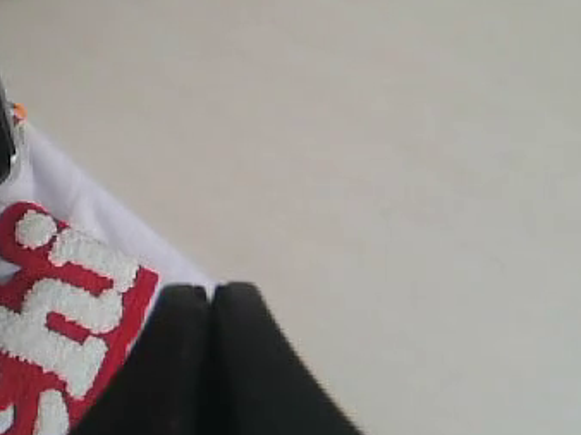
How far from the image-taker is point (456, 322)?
0.515 m

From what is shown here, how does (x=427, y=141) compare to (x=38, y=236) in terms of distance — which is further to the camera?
(x=427, y=141)

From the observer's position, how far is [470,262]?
52.7 cm

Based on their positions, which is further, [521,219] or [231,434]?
[521,219]

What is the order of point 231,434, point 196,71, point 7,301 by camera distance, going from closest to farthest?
point 231,434 → point 7,301 → point 196,71

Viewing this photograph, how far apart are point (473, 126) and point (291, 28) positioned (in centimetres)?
13.1

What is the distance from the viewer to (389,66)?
0.545m

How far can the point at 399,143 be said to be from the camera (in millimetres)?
534

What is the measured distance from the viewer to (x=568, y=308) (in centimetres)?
53.8

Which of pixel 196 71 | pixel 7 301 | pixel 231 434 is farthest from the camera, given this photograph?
pixel 196 71

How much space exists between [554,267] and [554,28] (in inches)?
6.49

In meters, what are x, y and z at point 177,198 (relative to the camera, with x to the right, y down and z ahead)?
(-0.064, -0.010, 0.484)

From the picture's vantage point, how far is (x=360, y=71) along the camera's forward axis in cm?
53.8

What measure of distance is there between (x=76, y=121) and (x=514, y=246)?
0.274 m

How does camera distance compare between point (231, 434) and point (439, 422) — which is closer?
point (231, 434)

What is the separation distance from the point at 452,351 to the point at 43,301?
23.5 cm

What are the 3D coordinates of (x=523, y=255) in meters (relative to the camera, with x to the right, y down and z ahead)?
(0.139, 0.021, 0.538)

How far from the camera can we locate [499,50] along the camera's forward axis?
0.570 m

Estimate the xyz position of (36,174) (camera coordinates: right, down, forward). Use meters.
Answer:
(-0.135, -0.022, 0.441)

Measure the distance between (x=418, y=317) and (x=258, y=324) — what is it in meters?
0.415

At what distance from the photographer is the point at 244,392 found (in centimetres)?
9.0

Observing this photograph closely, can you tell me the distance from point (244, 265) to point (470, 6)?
24.0 centimetres

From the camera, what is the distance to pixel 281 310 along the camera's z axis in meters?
0.487
